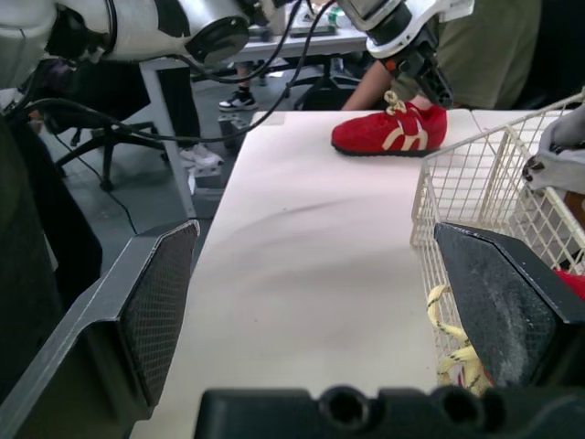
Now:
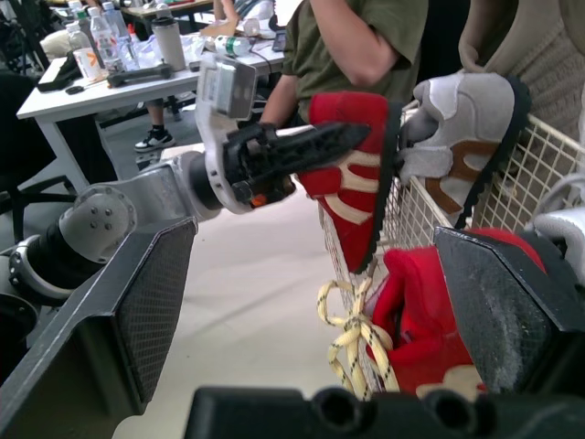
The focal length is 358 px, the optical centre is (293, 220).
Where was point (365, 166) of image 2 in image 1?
moved
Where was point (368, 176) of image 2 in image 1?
moved
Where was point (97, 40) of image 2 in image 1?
out of view
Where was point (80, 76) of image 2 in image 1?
hidden
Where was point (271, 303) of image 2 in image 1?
[347, 288]
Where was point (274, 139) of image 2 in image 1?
moved
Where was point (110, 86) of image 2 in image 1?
hidden
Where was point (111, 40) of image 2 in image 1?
out of view
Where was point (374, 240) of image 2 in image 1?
hidden
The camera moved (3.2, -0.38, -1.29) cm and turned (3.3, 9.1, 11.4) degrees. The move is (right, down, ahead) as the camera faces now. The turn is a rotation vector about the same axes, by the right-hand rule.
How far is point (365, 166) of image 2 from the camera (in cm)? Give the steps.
Match in image 1: it moved, so can't triangulate
Depth by eye ≈ 26.6 cm
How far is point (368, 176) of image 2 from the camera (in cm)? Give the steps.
Match in image 1: it moved, so can't triangulate
Depth by eye ≈ 27.0 cm
